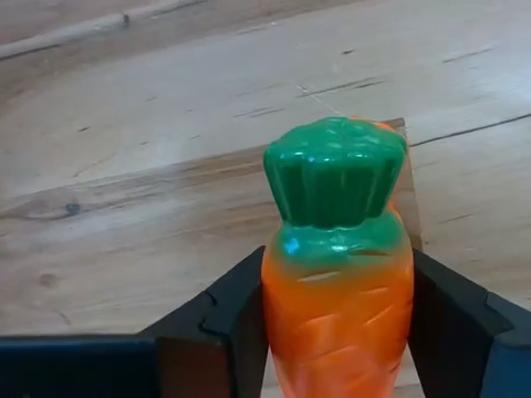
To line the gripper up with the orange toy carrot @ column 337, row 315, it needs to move 0.4cm left.
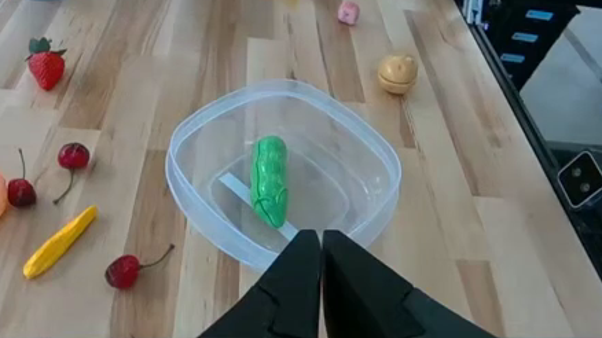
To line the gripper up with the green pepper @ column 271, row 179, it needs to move 2.4cm left.
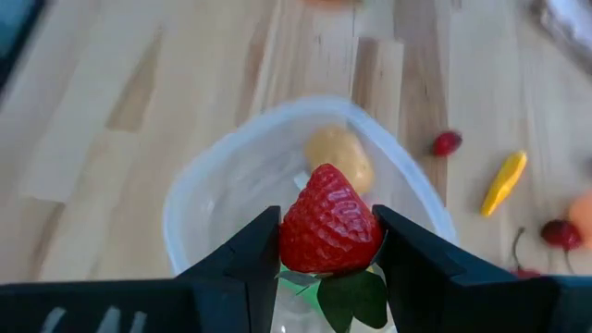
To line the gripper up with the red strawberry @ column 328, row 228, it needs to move 0.2cm left.
